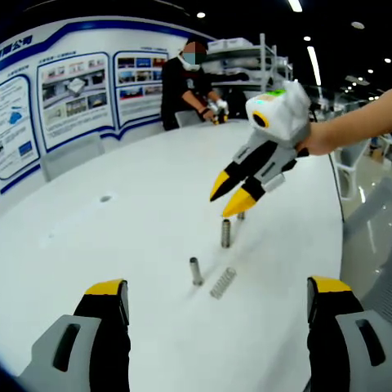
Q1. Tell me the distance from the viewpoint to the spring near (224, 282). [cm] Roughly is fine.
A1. 23 centimetres

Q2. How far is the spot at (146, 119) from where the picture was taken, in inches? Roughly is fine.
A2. 92 inches

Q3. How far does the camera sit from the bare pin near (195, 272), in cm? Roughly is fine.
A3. 22 centimetres

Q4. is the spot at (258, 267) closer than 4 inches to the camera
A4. No

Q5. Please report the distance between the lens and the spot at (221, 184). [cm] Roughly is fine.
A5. 25 centimetres

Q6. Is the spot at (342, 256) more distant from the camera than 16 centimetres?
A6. Yes

